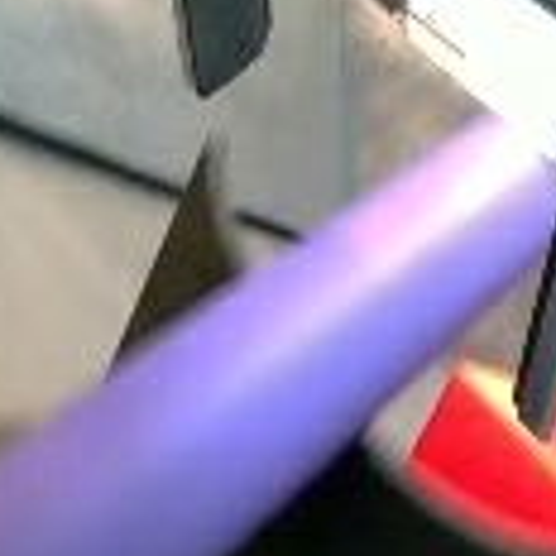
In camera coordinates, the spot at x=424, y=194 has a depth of 16.4 centimetres.
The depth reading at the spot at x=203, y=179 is 19.4 centimetres.
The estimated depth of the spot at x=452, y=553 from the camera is 15.0 centimetres.
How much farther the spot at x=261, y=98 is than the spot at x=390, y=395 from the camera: 39.4 centimetres.
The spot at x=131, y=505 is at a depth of 11.4 centimetres.
